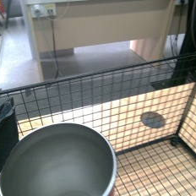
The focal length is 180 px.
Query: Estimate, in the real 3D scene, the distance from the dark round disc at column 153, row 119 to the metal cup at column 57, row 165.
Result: Around 251 millimeters.
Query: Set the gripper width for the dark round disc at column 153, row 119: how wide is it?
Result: Around 50 millimeters.
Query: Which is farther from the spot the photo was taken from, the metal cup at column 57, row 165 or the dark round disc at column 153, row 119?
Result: The dark round disc.
